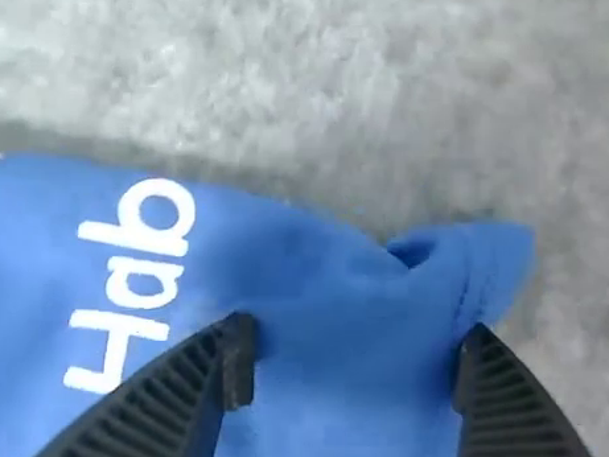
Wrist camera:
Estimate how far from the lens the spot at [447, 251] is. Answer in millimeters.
The depth is 114 millimeters.

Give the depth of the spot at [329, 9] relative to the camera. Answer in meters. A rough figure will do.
0.11 meters.

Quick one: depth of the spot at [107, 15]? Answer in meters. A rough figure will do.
Close to 0.11 meters.

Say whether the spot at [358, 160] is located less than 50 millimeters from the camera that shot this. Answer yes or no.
no

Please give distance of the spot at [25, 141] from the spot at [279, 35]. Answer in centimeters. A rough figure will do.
They're about 5 centimeters apart.

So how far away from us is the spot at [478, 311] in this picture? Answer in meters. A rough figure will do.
Looks like 0.12 meters.

